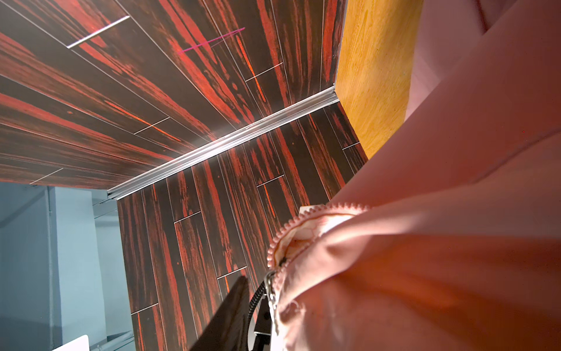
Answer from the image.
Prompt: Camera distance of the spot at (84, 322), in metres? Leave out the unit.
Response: 1.73

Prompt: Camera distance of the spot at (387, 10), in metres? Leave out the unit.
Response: 0.31

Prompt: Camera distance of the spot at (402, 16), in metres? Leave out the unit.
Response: 0.28

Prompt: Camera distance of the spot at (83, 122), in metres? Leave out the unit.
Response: 0.45

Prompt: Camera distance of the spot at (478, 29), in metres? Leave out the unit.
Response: 0.16

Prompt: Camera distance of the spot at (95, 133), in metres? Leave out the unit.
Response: 0.49

